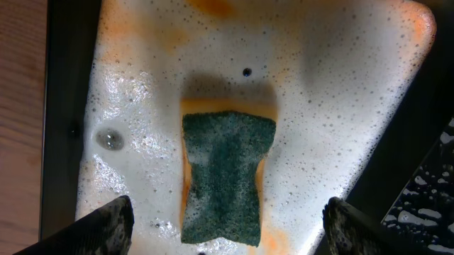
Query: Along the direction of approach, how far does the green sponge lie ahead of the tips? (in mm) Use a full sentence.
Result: Looking down the gripper's axis, the fingertips are behind the green sponge by 36 millimeters.
